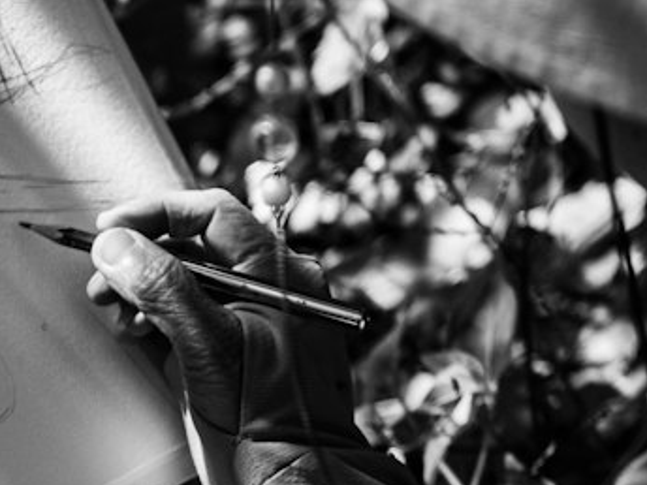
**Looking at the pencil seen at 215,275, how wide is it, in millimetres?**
7 millimetres.

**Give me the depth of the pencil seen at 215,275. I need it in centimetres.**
142.7 centimetres.

